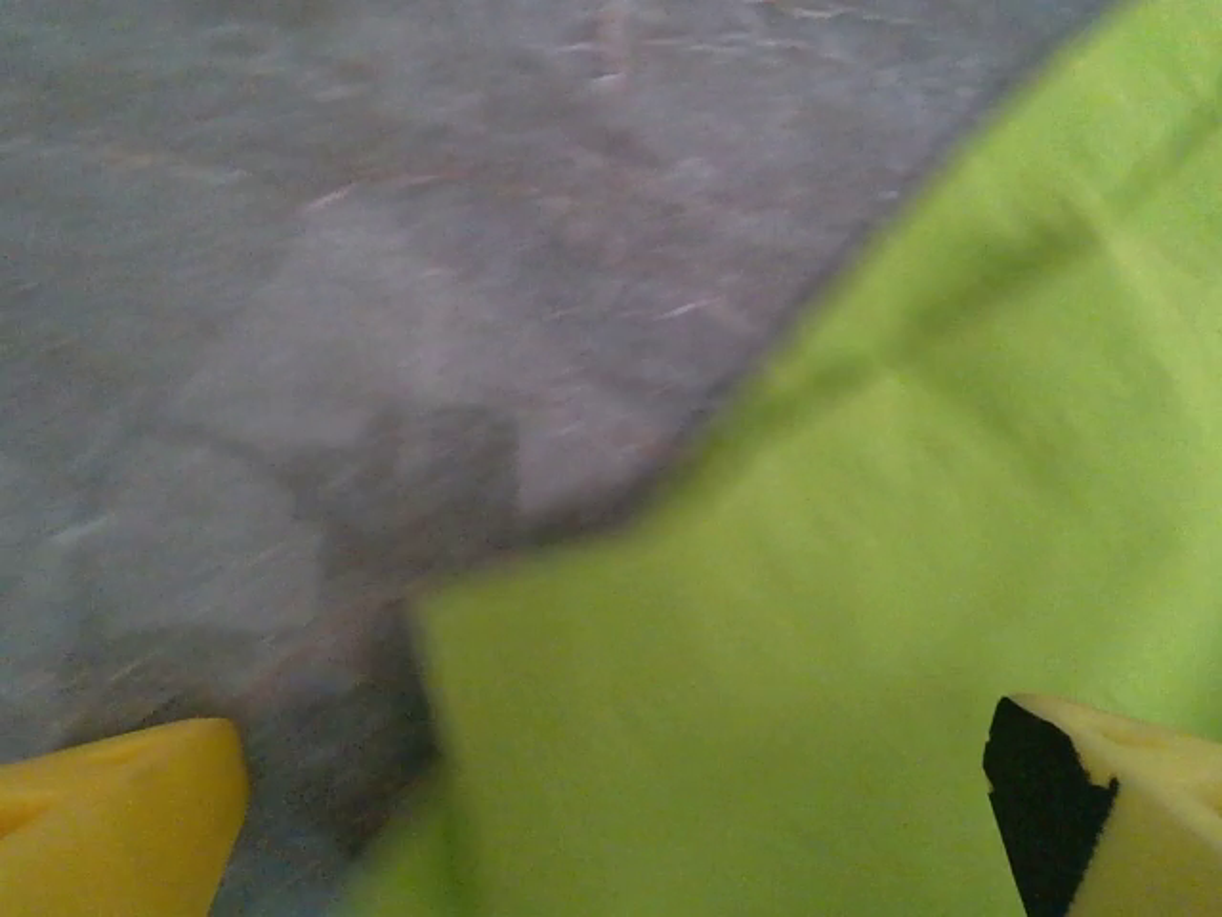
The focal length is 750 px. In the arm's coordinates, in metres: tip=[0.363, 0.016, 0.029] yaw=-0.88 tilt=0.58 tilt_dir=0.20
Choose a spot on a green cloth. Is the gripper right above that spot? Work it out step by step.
Green cloth: pixel (718, 707)
Where the gripper would land: (579, 704)
Offset right in the picture: about 0.023 m
Offset up in the picture: about -0.002 m
Picture right, in the arm's axes = (cos(yaw), sin(yaw)) = (cos(-0.88), sin(-0.88)) = (0.637, -0.771)
Picture up, in the arm's axes = (-sin(yaw), cos(yaw)) = (0.771, 0.637)
Move = offset right * picture right + offset up * picture up = 0.023 * (0.637, -0.771) + (-0.002) * (0.771, 0.637) = (0.013, -0.019) m
Goal = tip + move = (0.363, 0.016) + (0.013, -0.019) = (0.376, -0.003) m
Distance to move = sqrt(0.013^2 + (-0.019)^2) = 0.023 m
Lined up (within 0.02 m)? 0.023 >= 0.02, so no
